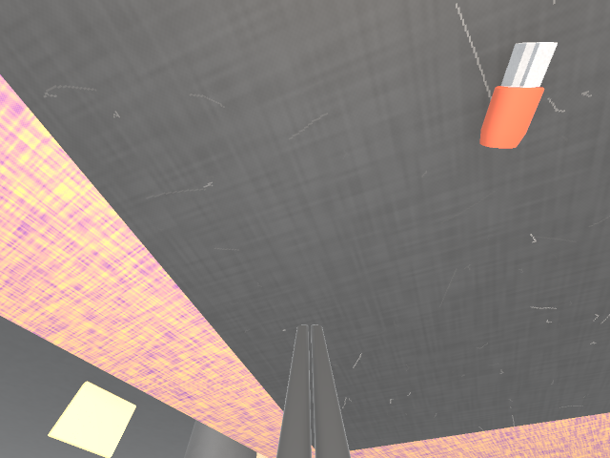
The depth at the plug near (517, 95) is 10.6 cm.
By my estimate, the surface at (536, 195) is 14.3 cm from the camera.
Measured from the camera, the surface at (249, 64) is 11.2 cm away.
The surface at (355, 451) appears at a camera distance of 32.1 cm.
Of the surface at (456, 113) and the surface at (586, 309), the one with the larger depth is the surface at (586, 309).
From where the picture was taken, the surface at (335, 103) is about 12.0 cm away.
Seen from the camera, the surface at (209, 293) lies at a depth of 18.2 cm.
The estimated distance from the surface at (456, 113) to the plug near (517, 95) is 2.2 cm.
